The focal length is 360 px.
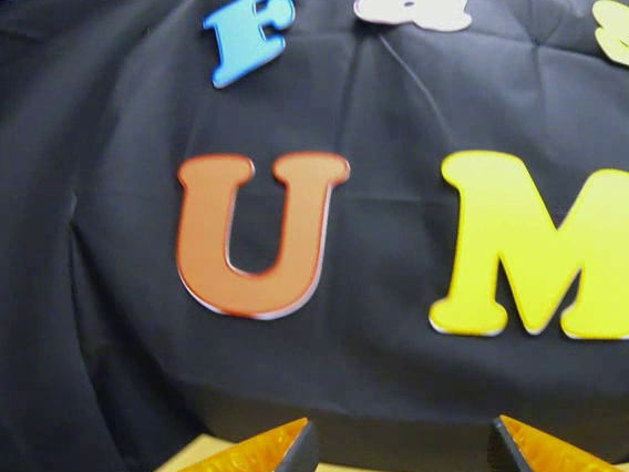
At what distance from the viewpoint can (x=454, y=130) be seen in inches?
18.96

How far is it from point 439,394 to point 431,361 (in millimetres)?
64

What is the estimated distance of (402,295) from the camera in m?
0.485

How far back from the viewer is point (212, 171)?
603 millimetres

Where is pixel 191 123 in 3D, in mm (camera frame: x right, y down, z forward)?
(-251, -248, 632)

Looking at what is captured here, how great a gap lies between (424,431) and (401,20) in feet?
2.636

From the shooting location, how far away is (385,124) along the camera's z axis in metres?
0.517

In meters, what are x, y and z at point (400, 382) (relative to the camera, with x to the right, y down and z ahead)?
(0.120, 0.248, 0.473)

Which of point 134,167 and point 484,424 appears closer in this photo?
point 484,424

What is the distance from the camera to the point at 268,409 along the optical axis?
53.7 centimetres

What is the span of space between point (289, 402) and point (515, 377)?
1.204 ft

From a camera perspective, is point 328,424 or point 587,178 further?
point 328,424

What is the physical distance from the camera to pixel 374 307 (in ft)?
1.625

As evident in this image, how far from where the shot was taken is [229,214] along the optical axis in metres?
0.583

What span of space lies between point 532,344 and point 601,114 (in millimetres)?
449

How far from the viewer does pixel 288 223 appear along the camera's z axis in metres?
0.549

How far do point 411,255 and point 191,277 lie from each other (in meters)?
0.378

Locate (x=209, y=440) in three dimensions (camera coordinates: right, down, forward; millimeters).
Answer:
(-250, 451, 599)

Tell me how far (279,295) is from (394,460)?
370mm

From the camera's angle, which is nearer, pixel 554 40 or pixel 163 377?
pixel 554 40

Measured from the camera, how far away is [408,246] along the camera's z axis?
1.606 ft
